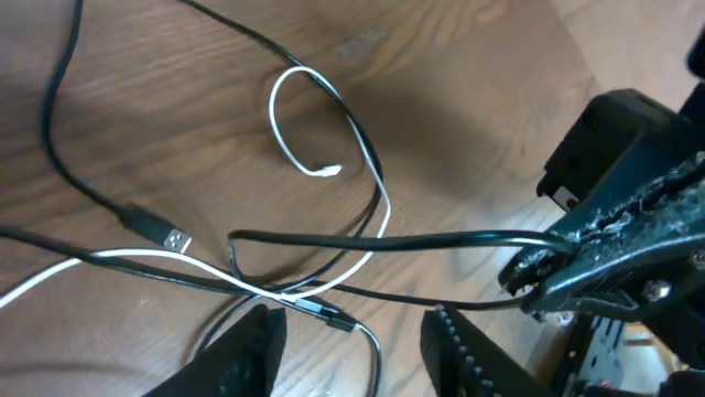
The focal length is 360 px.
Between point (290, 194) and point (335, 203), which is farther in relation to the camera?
point (335, 203)

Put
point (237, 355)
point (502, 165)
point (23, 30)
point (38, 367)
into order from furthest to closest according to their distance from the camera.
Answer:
point (502, 165) → point (23, 30) → point (38, 367) → point (237, 355)

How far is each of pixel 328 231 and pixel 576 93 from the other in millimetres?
575

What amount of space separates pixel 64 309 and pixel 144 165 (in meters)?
0.10

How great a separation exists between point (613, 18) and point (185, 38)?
0.71 meters

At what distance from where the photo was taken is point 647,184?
11.5cm

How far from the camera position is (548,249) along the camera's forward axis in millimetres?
105

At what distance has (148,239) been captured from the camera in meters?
0.23

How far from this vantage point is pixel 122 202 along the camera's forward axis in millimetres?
231

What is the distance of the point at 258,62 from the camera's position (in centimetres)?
30.9

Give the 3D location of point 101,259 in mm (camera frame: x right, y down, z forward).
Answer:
(-155, 37, 217)

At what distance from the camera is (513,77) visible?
528 mm

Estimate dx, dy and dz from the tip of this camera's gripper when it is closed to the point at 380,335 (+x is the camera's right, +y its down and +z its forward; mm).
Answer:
(22, 83, 211)

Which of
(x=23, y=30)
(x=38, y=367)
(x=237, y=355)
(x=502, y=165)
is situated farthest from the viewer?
(x=502, y=165)

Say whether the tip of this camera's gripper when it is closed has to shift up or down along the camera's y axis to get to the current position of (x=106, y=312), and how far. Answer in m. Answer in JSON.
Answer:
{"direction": "down", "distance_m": 0.034}

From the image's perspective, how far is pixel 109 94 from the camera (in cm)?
24.2

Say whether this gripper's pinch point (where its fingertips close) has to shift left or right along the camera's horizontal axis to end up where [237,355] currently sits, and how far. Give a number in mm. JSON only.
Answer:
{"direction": "left", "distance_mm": 21}

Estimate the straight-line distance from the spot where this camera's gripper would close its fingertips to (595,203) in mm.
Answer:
86

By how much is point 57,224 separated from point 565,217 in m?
0.26

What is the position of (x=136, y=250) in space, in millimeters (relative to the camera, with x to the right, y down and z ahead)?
(-140, 33, 227)

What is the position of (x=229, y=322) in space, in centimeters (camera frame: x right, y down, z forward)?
(-8.7, 8.5, 24.7)

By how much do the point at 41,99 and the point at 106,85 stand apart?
37mm

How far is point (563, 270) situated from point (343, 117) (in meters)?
0.27

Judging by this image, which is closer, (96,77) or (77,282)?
(77,282)

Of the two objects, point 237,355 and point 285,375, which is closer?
point 237,355

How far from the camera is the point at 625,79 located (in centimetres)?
65.4

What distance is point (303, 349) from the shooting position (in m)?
0.27
